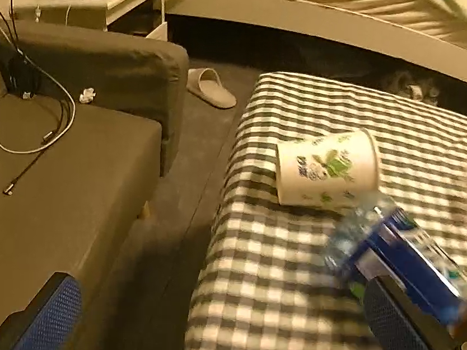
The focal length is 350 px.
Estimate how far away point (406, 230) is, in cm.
20.6
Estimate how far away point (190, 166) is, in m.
1.07
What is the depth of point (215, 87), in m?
1.33
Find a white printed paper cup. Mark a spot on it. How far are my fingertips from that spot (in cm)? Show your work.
Where the fingertips would meet: pixel (221, 268), depth: about 13.1 cm
White printed paper cup: pixel (328, 173), depth: about 26.3 cm
Forward = object depth - fingertip depth = 26.3 - 13.1 = 13.2 cm
Right of the fingertips: about 8.5 cm
Down from the fingertips: about -3.9 cm
Straight-line distance = sqrt(forward^2 + right^2 + down^2) = sqrt(13.2^2 + 8.5^2 + (-3.9)^2) = 16.2 cm
